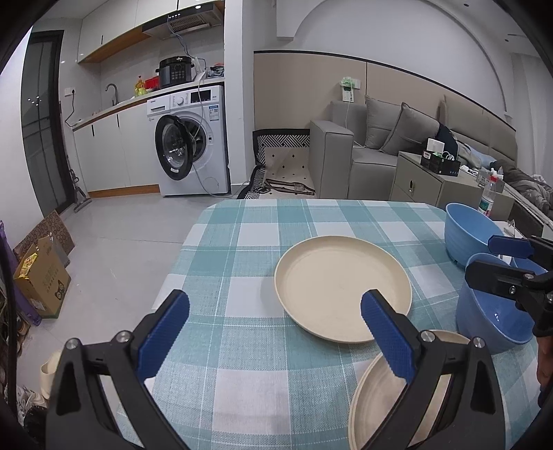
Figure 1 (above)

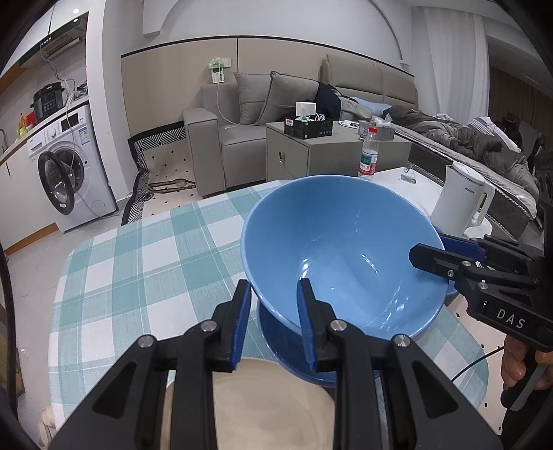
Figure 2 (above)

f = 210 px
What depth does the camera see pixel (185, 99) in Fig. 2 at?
approx. 1.5 m
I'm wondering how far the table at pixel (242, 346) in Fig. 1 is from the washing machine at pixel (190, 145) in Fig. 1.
approx. 1.2 m
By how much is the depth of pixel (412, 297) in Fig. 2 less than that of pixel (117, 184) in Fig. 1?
1.5 m
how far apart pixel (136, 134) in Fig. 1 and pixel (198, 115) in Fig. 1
approx. 0.7 m
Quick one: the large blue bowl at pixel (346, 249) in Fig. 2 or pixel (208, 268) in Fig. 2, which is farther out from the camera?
pixel (208, 268) in Fig. 2
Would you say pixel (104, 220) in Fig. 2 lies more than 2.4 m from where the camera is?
no
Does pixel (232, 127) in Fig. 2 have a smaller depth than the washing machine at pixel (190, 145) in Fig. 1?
no
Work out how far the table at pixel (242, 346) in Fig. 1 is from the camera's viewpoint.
approx. 0.2 m
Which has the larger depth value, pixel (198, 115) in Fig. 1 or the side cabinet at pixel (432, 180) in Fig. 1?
pixel (198, 115) in Fig. 1
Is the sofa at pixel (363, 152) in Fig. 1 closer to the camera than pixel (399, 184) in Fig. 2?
no
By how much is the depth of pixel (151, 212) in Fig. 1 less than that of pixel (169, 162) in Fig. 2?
0.3 m
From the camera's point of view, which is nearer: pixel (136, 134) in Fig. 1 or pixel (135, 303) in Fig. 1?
pixel (135, 303) in Fig. 1
